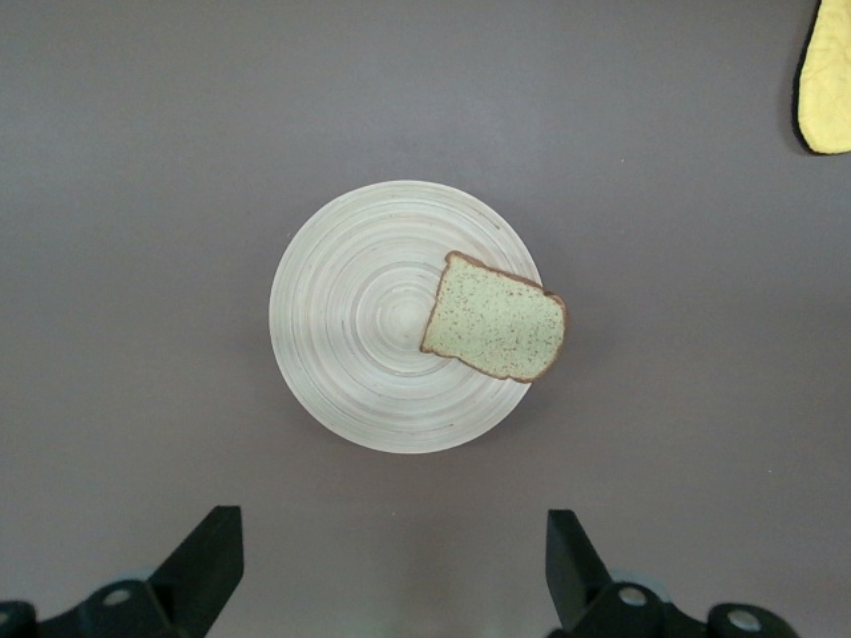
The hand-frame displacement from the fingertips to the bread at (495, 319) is eight centimetres to the right, three centimetres up and thirty-eight centimetres forward.
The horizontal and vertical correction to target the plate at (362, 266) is six centimetres to the left and nine centimetres up.
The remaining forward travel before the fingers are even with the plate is forty-one centimetres.
